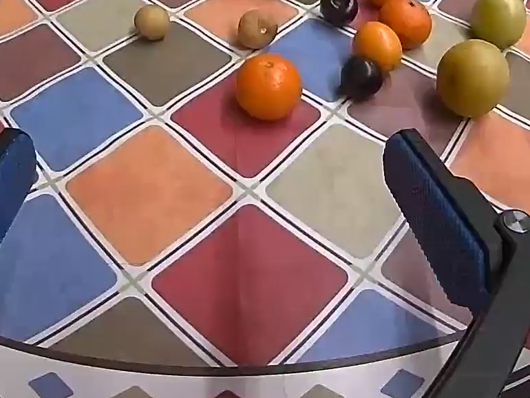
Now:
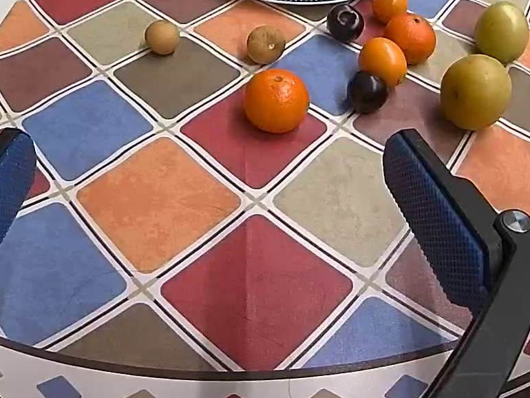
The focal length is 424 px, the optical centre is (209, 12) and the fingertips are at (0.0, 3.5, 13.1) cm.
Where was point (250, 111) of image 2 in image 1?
[241, 97]
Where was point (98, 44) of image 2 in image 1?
[87, 30]
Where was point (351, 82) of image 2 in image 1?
[345, 68]
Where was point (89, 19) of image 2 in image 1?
[78, 5]
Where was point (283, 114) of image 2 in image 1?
[275, 100]
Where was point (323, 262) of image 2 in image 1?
[317, 254]
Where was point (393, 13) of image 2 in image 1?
out of view
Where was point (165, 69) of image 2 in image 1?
[155, 55]
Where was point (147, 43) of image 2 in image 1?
[137, 29]
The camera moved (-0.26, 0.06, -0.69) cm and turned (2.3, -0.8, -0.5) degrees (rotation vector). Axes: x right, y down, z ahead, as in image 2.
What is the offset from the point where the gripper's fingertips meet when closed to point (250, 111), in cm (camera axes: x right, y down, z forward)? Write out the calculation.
Same point in image 1: (241, 97)
Lens distortion: small
Corrected for the turn = (241, 97) rotated by (-2.3, 0.8, 0.5) degrees = (246, 115)
Shift in x = 246 − 250 = -4 px, too small to triangulate
Depth by eye ≈ 24.3 cm
Right of the camera = (x − centre x) × depth / focal length = (250 − 209) × 24.3 / 424 = 2.3 cm
Down from the camera = (y − centre y) × depth / focal length = (111 − 12) × 24.3 / 424 = 5.7 cm
From the fingertips = (right, down, depth) − fingertips = (2.3, 5.7, 24.3) − (0.0, 3.5, 13.1) = (2.3, 2.2, 11.2) cm
If I closed now, would that point be between the fingertips? no
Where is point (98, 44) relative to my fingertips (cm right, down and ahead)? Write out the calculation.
Same point in image 1: (87, 30)
Lens distortion: small
Corrected for the turn = (87, 30) rotated by (-2.3, 0.8, 0.5) degrees = (93, 46)
Shift in x = 93 − 98 = -5 px, too small to triangulate
Depth by eye ≈ 33.2 cm
Right of the camera ≈ -8.9 cm
Down from the camera ≈ 2.6 cm
From the fingertips = (right, down, depth) − fingertips = (-8.9, 2.6, 33.2) − (0.0, 3.5, 13.1) = (-8.9, -0.9, 20.1) cm
If I closed now, would that point be between the fingertips? no
